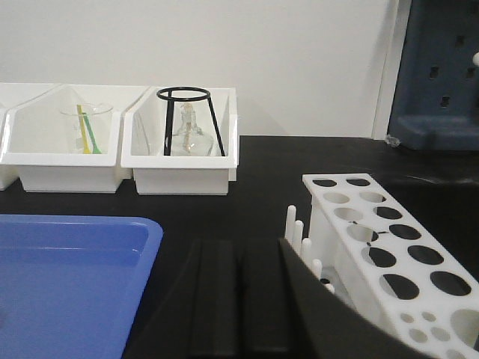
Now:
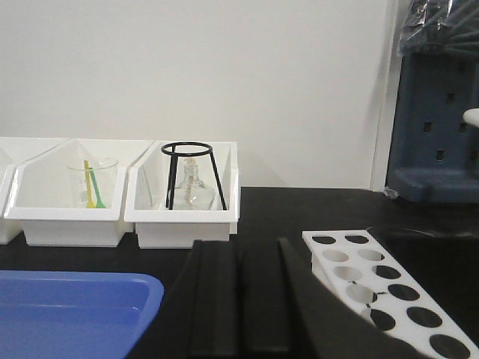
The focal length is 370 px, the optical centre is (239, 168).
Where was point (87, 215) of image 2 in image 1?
[83, 160]
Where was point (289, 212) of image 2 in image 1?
[288, 159]
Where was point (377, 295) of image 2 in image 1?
[378, 234]
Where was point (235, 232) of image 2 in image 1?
[234, 179]
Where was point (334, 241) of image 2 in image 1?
[335, 184]
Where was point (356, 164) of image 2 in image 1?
[358, 111]
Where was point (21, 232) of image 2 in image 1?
[17, 178]
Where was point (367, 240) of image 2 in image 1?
[368, 183]
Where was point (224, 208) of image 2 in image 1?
[223, 154]
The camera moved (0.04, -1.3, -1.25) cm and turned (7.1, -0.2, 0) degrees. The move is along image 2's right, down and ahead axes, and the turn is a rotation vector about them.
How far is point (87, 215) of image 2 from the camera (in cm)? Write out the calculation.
Same point in image 1: (83, 160)
Lens distortion: small
Corrected for the turn = (83, 160) rotated by (-7.1, 0.2, 0) degrees = (84, 206)
Disparity in y = 206 - 215 = -9 px, too small to triangulate
Depth ≈ 50.9 cm
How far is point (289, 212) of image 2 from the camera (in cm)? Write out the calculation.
Same point in image 1: (288, 159)
Lens distortion: small
Corrected for the turn = (288, 159) rotated by (-7.1, 0.2, 0) degrees = (290, 205)
Disparity in y = 205 - 212 = -7 px, too small to triangulate
Depth ≈ 68.3 cm
